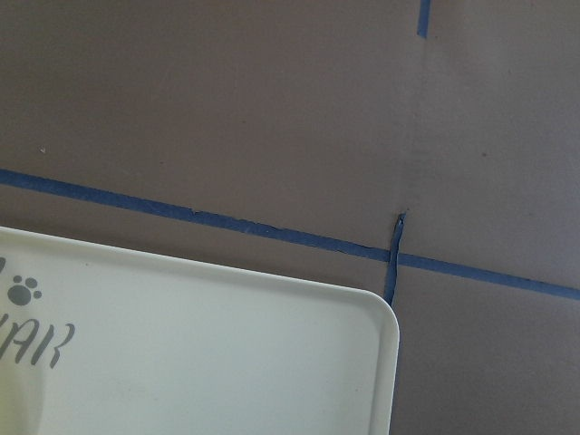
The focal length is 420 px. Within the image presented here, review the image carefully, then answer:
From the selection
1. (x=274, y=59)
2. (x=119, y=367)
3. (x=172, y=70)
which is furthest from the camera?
(x=274, y=59)

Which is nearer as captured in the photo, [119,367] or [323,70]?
[119,367]

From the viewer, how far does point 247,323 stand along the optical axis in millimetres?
312

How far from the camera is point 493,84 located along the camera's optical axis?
15.77 inches

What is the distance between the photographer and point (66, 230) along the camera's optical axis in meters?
0.290

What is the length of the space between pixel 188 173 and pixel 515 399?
0.335 metres

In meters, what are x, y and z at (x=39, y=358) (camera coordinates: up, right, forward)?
(-0.091, -0.164, 0.274)

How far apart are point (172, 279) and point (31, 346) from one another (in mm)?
98

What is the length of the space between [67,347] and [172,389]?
0.246ft

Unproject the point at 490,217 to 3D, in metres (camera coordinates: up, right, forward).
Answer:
(0.003, 0.181, 0.381)

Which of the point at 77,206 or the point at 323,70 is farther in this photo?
the point at 323,70

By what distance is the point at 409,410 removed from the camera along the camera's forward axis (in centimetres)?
33.7

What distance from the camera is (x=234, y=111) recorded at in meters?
0.332

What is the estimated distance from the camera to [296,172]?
339 millimetres

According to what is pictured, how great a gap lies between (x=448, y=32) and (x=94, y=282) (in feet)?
1.221

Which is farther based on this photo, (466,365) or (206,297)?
(466,365)

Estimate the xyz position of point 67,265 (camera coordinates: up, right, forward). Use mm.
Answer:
(-31, -151, 286)

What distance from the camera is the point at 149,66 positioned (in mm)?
320

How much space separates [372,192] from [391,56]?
126 millimetres

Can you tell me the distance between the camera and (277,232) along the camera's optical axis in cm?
32.9

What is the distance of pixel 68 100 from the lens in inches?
11.88

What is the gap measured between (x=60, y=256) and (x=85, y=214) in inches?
1.30

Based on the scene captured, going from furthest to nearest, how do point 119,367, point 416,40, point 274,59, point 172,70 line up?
1. point 416,40
2. point 274,59
3. point 172,70
4. point 119,367
